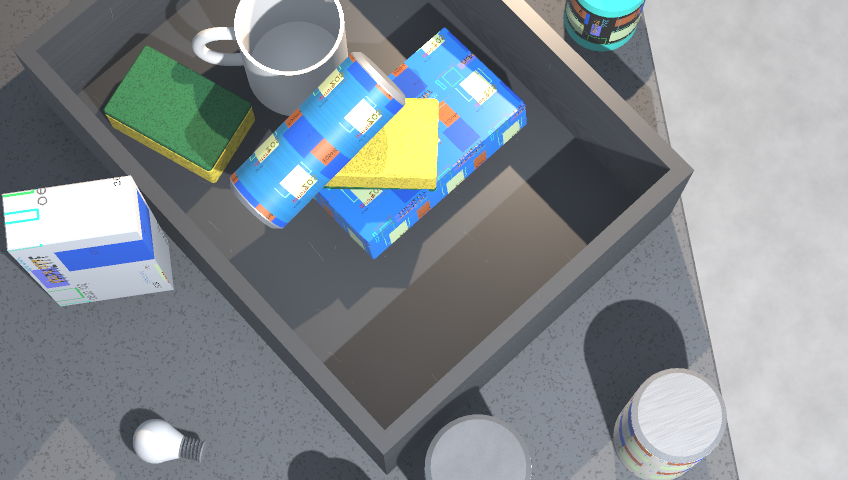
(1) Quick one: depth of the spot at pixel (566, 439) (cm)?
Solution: 130 centimetres.
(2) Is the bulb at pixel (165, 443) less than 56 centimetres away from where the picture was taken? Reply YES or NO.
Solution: NO.
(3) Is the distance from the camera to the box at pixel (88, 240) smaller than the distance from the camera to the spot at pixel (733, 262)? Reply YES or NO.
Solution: YES.
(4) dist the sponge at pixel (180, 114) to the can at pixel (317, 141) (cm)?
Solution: 16 centimetres.
